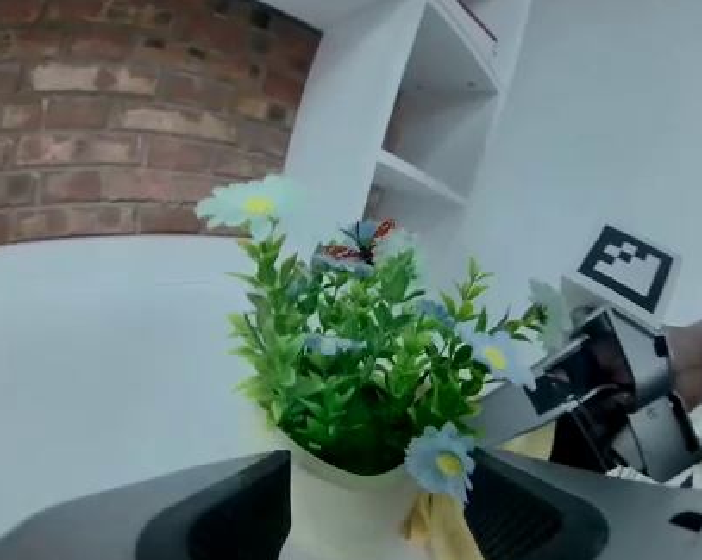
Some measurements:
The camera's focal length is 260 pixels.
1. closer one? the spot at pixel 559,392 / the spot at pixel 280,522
the spot at pixel 280,522
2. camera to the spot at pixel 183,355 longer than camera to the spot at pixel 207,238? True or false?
false
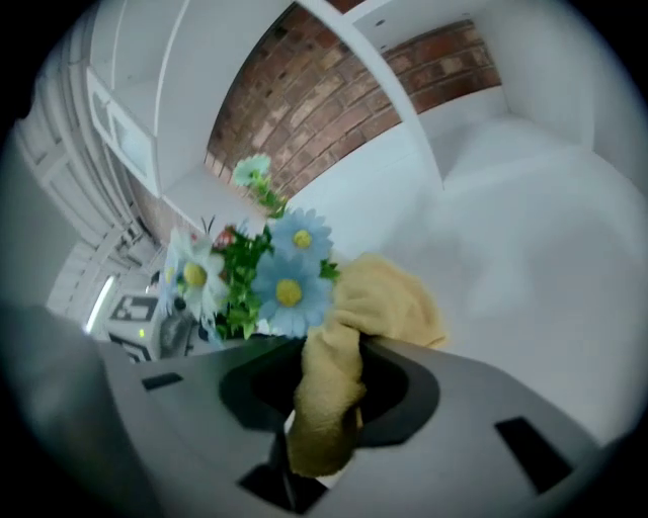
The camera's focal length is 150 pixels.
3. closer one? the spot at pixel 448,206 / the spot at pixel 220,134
the spot at pixel 448,206
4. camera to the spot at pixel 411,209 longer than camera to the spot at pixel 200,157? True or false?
false
